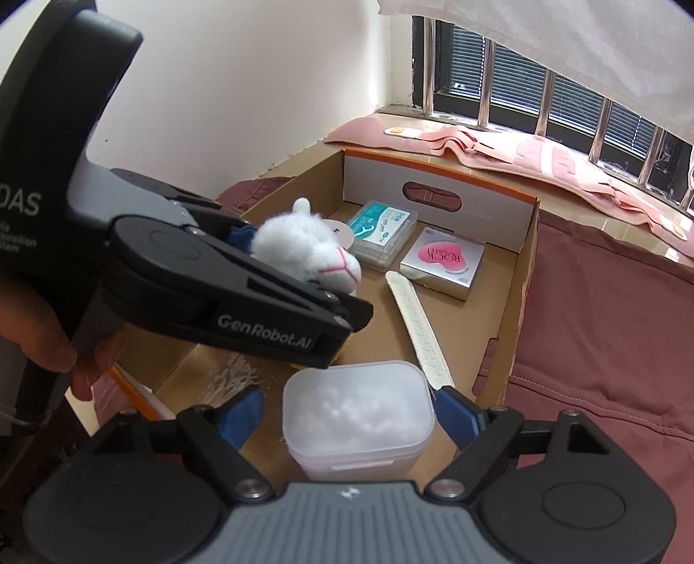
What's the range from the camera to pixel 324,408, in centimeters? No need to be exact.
Around 13 centimeters.
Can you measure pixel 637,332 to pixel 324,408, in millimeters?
Around 327 millimeters.
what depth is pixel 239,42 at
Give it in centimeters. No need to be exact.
Around 36 centimeters.
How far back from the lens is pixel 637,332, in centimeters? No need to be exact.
Around 24 centimeters.
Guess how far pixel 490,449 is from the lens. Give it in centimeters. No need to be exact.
Around 7 centimeters.
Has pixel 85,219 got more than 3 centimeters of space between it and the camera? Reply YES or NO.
YES.
